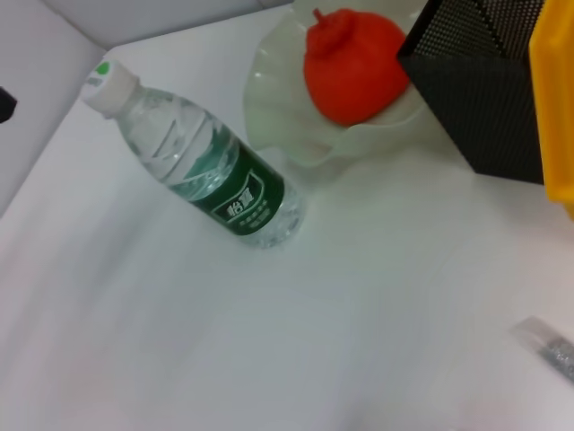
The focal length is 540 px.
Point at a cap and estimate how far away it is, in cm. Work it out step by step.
Position in the image: (110, 84)
Edges: (93, 108), (123, 66)
Span in pixels = sqrt((123 - 93)^2 + (108 - 66)^2) = 52 px
Actual span: about 3.0 cm
Depth = focal length * actual span / span in pixels = 540 * 3.0 / 52 = 31.2 cm
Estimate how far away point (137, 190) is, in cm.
61.0
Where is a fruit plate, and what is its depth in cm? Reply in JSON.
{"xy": [283, 120], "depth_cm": 45.2}
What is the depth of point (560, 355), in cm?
26.1
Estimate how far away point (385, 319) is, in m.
0.335
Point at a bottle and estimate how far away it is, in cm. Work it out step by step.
Position in the image: (180, 143)
Edges: (88, 76), (296, 229)
Span in pixels = sqrt((296 - 88)^2 + (229 - 76)^2) = 258 px
Actual span: about 18.2 cm
Depth = focal length * actual span / span in pixels = 540 * 18.2 / 258 = 38.1 cm
